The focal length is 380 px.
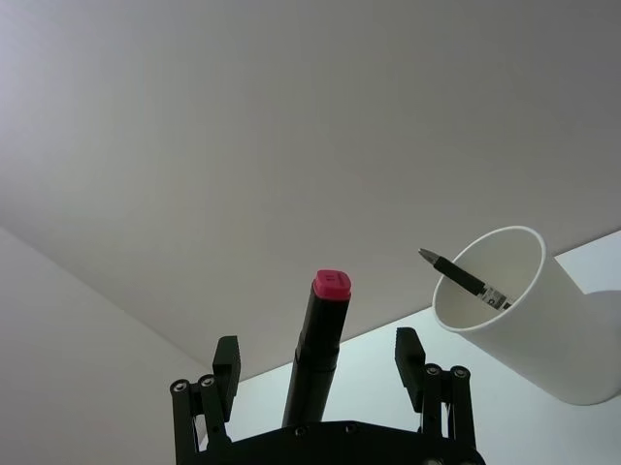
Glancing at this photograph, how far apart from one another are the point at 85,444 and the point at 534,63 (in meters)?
0.847

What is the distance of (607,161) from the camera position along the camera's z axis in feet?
1.014

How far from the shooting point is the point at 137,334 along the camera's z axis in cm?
80.7

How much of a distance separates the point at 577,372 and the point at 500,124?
0.648 feet

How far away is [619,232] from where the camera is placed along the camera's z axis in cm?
33.9

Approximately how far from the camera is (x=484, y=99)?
0.312 meters

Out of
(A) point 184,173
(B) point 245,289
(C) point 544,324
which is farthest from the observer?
(B) point 245,289

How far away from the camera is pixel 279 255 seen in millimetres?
543

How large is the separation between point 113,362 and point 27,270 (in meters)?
0.247

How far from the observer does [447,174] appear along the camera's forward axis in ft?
1.213

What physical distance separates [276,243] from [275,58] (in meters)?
0.251

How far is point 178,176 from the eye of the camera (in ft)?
1.667

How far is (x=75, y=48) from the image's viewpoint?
1.391ft

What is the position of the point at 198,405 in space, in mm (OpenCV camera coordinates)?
(-42, 67, 147)

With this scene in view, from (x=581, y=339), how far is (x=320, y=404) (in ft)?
0.608

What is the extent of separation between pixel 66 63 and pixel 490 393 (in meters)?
0.573

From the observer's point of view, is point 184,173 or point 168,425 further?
point 168,425

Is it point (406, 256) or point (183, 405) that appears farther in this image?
point (406, 256)

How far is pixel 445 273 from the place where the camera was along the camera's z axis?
0.300 m

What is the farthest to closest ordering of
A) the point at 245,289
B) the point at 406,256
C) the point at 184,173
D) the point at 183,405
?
the point at 245,289 > the point at 184,173 > the point at 406,256 > the point at 183,405

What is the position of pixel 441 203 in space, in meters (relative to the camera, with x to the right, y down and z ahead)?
(0.138, -0.030, 0.394)

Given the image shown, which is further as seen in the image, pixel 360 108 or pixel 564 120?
pixel 360 108

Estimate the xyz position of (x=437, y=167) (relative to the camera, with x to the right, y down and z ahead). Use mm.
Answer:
(125, -63, 368)
